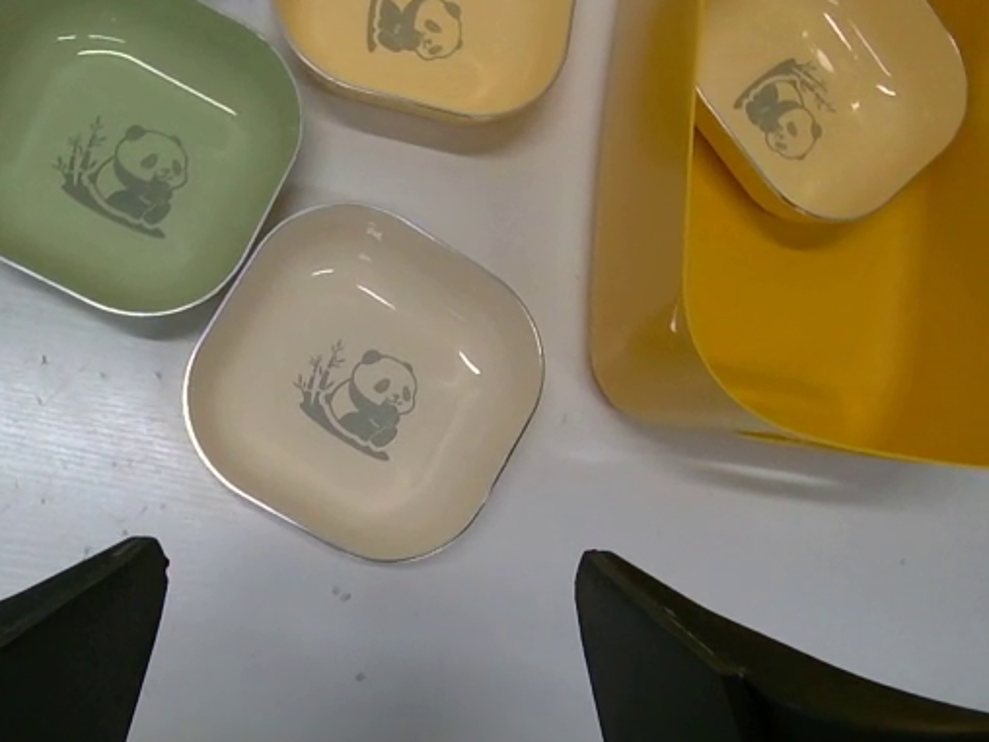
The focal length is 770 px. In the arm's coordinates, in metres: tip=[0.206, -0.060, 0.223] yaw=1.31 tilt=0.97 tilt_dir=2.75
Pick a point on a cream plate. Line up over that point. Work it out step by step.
Cream plate: pixel (365, 380)
Spot straight below the gripper: (298, 545)
Gap right in the picture ≈ 0.031 m
Gap up in the picture ≈ 0.079 m
Picture right, in the arm's axes = (cos(yaw), sin(yaw)) = (cos(1.31), sin(1.31)) = (0.258, 0.966)
Picture up, in the arm's axes = (-sin(yaw), cos(yaw)) = (-0.966, 0.258)
Move = gap right × picture right + gap up × picture up = 0.031 × (0.258, 0.966) + 0.079 × (-0.966, 0.258) = (-0.068, 0.050) m
Goal = tip + move = (0.206, -0.060) + (-0.068, 0.050) = (0.138, -0.010) m
Length of the move = √((-0.068)² + 0.050²) = 0.084 m
Already lined up (within 0.02 m)? 0.084 ≥ 0.02, so no
